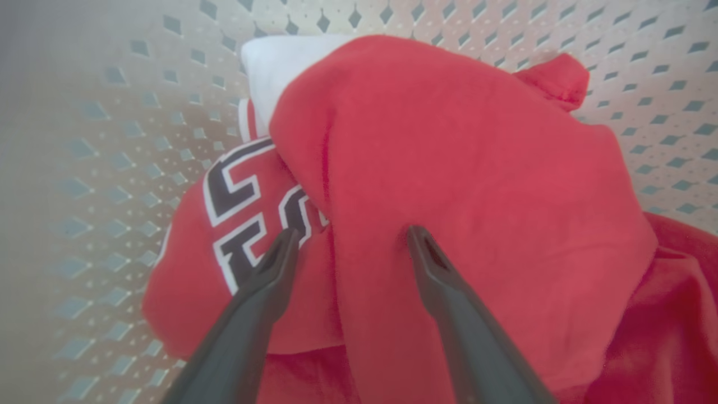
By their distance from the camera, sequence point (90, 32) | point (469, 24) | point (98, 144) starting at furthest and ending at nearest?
point (469, 24) → point (98, 144) → point (90, 32)

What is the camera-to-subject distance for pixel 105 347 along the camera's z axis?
0.370ft

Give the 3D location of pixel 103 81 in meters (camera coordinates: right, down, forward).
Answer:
(-0.110, -0.056, 0.110)

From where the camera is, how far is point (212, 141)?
0.183 m

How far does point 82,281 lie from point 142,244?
37 millimetres

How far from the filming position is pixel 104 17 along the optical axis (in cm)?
9.5

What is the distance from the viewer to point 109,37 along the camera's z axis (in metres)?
0.102

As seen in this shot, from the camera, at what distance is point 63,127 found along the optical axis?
10.0 centimetres

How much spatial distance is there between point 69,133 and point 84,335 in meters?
0.083

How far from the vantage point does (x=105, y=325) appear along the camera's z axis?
11.5cm

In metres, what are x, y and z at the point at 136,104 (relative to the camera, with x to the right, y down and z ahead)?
(-0.110, -0.053, 0.129)

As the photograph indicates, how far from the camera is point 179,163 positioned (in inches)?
6.65

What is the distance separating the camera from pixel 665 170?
0.709ft

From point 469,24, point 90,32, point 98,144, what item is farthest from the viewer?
point 469,24

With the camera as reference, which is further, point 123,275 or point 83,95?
point 123,275

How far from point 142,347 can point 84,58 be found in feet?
0.429

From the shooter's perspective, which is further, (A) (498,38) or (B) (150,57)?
(A) (498,38)

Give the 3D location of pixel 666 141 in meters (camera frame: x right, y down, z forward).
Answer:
(0.246, -0.059, 0.209)

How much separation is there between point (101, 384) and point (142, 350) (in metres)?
0.023

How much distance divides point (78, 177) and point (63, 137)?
1.7 centimetres

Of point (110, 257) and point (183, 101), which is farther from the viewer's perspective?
point (183, 101)

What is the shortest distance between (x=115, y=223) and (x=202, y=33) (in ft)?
0.326

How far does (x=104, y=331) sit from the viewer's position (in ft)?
0.375
